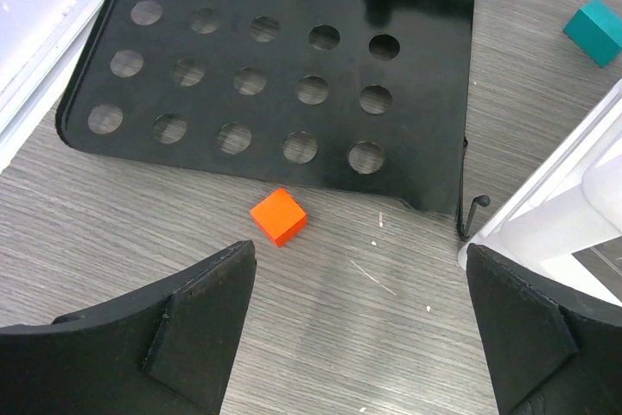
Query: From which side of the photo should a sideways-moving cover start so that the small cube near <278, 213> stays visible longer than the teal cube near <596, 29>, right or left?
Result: right
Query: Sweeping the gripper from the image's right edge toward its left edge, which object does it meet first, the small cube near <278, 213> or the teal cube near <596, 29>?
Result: the teal cube
